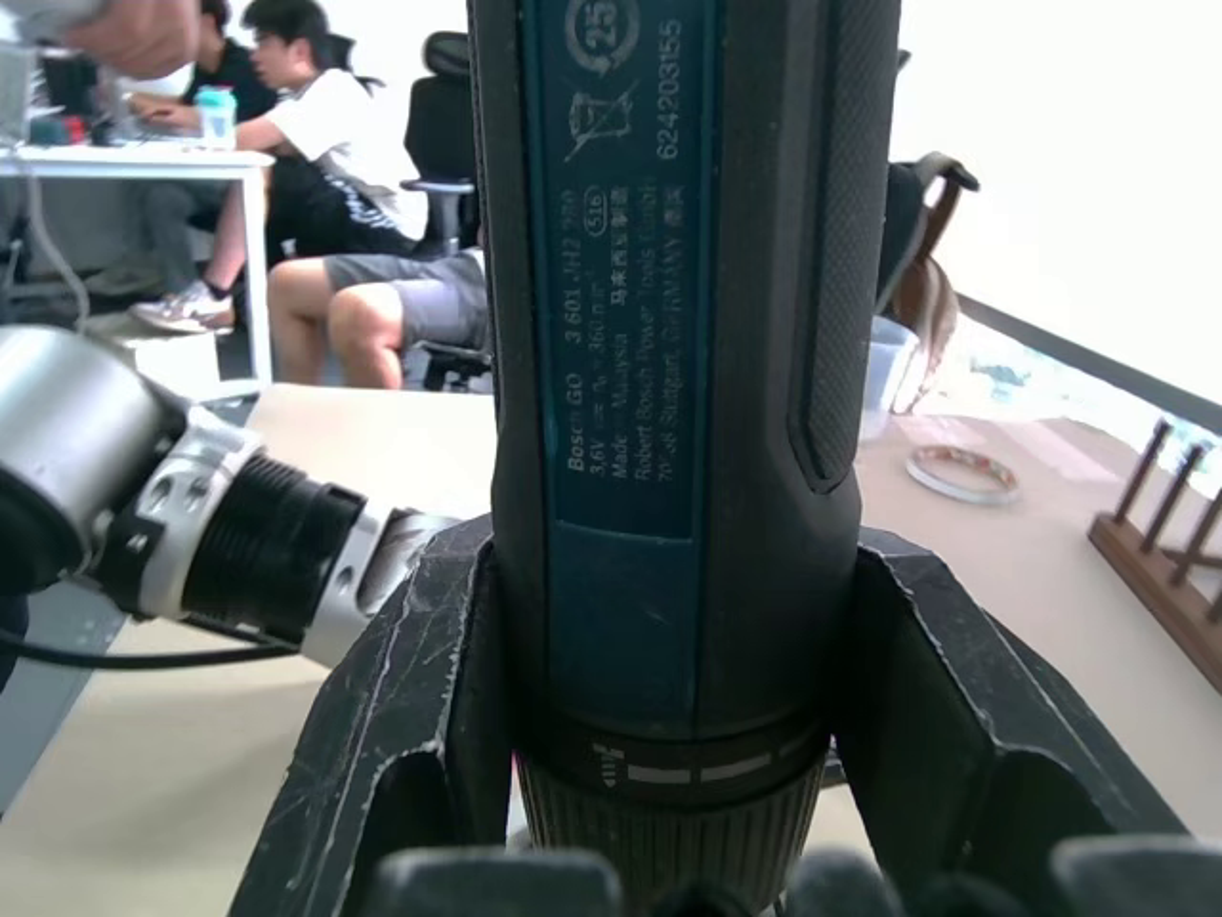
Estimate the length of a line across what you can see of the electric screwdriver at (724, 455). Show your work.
Real size ~ 3.2 cm
Endpoints: (499, 455), (852, 455)
Size in pixels = 852 - 499 = 353 px
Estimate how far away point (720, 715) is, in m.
0.072
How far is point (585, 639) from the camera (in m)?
0.072
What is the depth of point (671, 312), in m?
0.060
